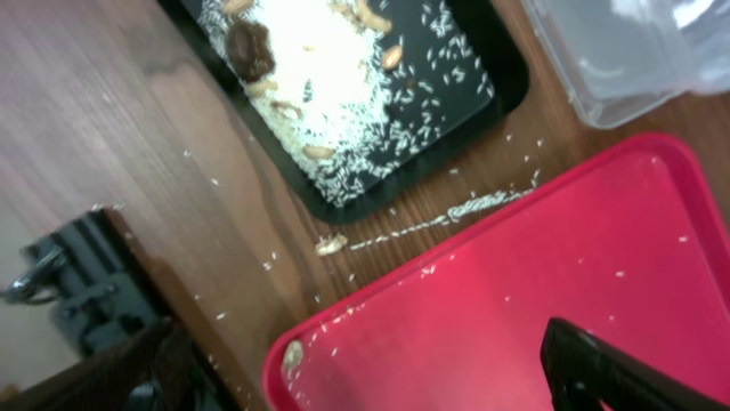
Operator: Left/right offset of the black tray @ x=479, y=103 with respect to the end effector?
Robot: Right: 3.6 in.
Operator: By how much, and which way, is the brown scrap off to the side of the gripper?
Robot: Left: 1.1 in.
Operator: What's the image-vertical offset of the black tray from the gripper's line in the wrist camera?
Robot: Up: 0.6 in.
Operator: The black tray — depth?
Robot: 11.8 in.
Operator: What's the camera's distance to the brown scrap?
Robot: 12.1 in.
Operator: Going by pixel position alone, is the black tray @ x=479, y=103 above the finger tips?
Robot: Yes.
